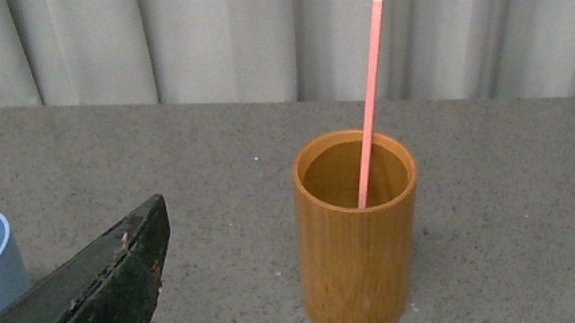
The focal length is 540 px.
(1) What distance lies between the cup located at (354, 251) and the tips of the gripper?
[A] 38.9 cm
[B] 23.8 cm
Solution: B
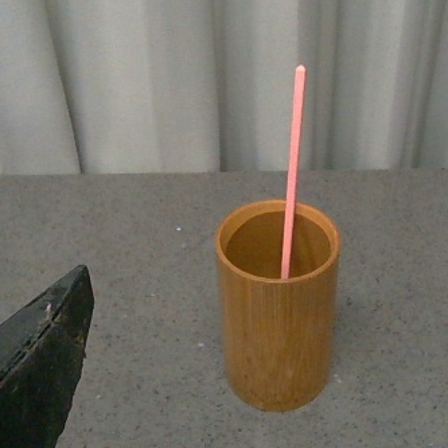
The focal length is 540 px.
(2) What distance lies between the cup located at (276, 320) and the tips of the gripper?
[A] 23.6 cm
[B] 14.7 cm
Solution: A
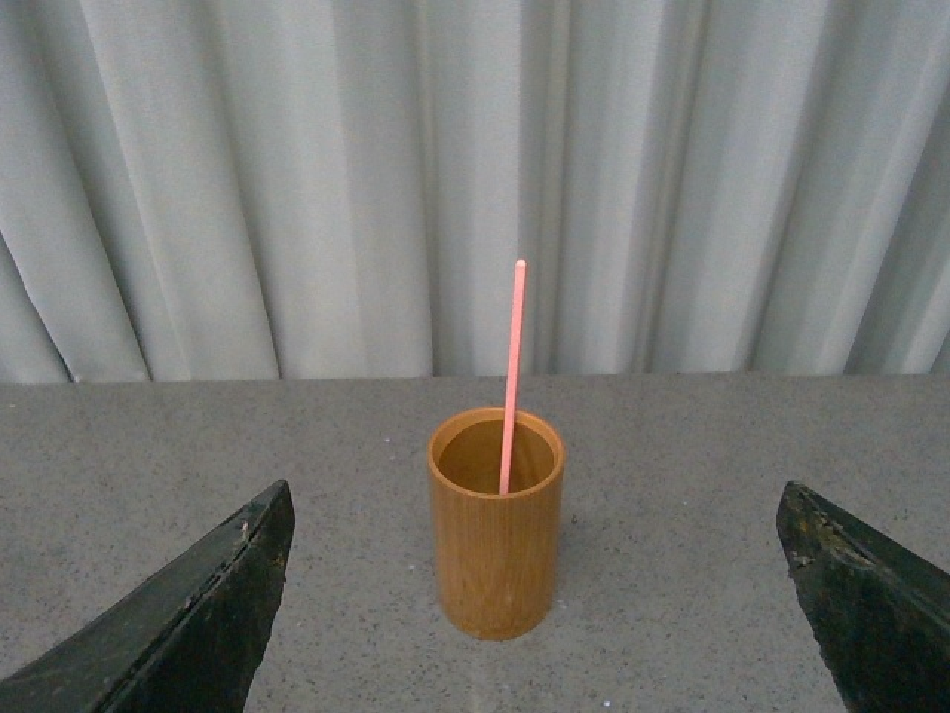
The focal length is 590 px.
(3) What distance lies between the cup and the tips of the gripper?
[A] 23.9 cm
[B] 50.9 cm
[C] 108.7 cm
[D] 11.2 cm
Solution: A
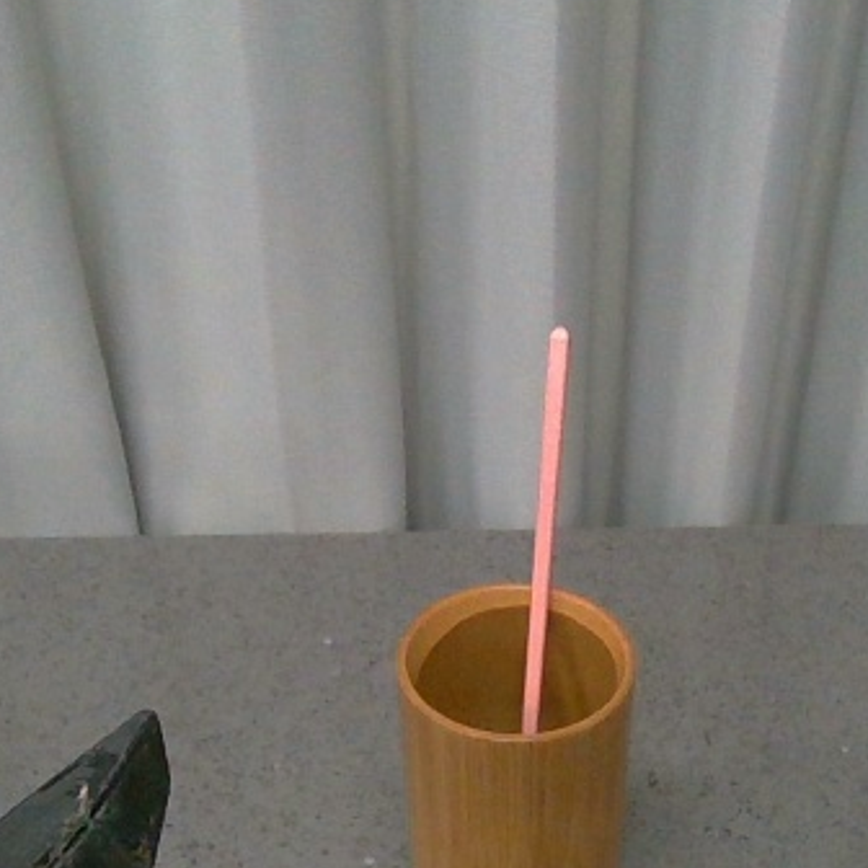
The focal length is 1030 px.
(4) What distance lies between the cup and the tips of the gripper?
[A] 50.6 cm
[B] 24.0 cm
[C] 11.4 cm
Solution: B
